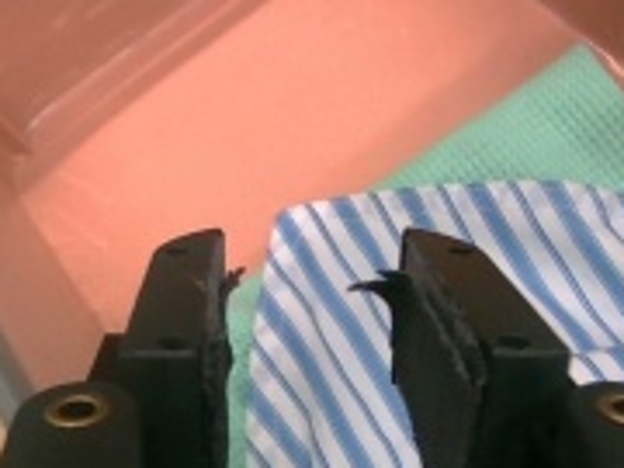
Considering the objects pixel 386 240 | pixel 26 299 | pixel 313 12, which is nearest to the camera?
pixel 26 299

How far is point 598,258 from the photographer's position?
0.601ft

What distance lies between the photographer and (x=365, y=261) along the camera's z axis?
0.193 meters

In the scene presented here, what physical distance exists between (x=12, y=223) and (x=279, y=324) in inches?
3.68

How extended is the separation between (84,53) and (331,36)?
86mm

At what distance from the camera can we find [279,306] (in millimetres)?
184

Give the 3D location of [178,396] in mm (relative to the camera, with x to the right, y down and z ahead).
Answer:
(-14, 18, 79)

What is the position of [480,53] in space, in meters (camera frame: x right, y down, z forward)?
(0.053, -0.057, 0.250)

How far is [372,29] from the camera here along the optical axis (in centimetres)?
26.2

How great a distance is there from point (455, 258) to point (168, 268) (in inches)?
1.55

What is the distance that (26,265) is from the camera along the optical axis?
0.200m

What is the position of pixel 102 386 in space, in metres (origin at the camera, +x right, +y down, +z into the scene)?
(-0.022, 0.016, 0.077)

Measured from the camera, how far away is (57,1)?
0.247 metres

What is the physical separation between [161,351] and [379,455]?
102mm

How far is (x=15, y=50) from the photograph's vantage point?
24.6 cm

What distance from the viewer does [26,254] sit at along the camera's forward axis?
20.9 cm

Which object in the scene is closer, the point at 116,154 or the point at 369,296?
the point at 369,296

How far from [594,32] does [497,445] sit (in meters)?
0.192

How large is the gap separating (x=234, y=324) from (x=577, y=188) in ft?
0.296

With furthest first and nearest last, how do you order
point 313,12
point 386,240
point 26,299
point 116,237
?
point 313,12 → point 116,237 → point 386,240 → point 26,299

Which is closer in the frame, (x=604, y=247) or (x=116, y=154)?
(x=604, y=247)

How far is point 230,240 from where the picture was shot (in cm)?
23.5

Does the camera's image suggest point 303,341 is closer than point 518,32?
Yes
